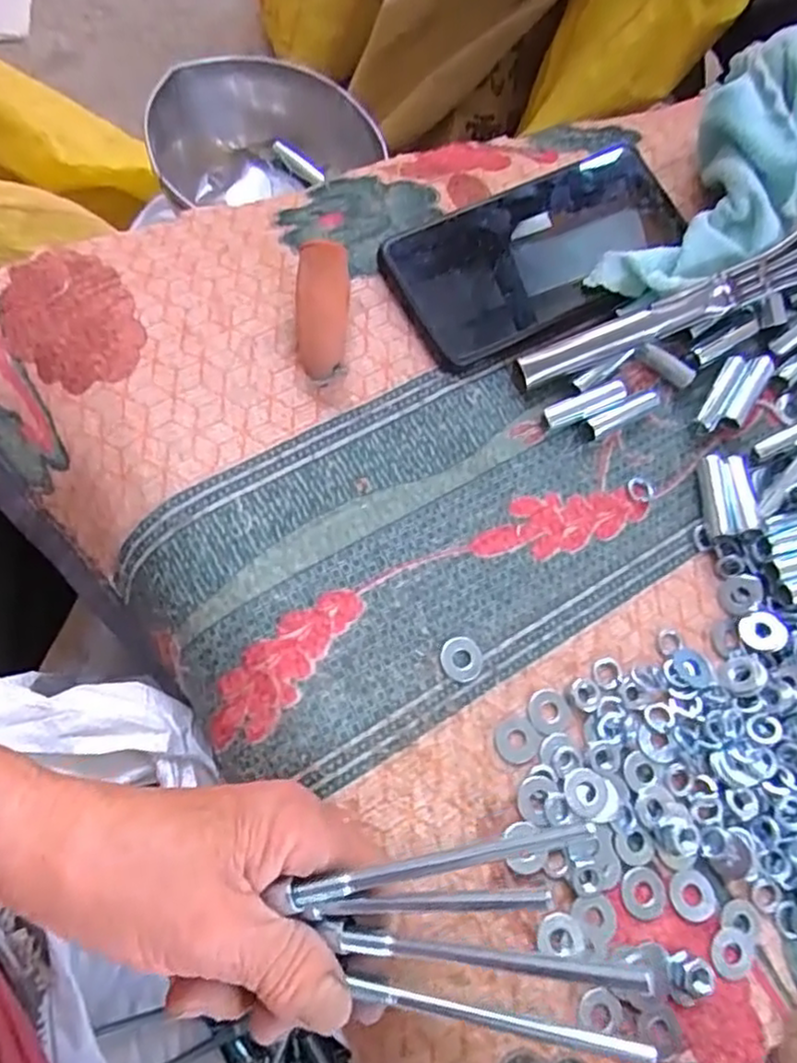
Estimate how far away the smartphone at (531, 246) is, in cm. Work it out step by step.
Edges: (407, 317), (672, 205)
Actual span parallel to the image plane ≈ 14.6 cm
Span in pixels = √((672 - 407)² + (317 - 205)²) = 288 px
Focal length ≈ 680 px
Distance = focal length × actual span / span in pixels = 680 × 14.6 / 288 = 34.5 cm
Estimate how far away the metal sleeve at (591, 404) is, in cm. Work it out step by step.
Edges: (544, 422), (626, 389)
Actual span parallel to the image plane ≈ 4.3 cm
Span in pixels = √((626 - 544)² + (422 - 389)²) = 88 px
Distance = focal length × actual span / span in pixels = 680 × 4.3 / 88 = 33.2 cm
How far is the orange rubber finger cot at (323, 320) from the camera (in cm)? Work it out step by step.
Edges: (322, 240), (322, 383)
Actual span parallel to the image plane ≈ 6.7 cm
Span in pixels = 383 - 240 = 143 px
Distance = focal length × actual span / span in pixels = 680 × 6.7 / 143 = 31.9 cm
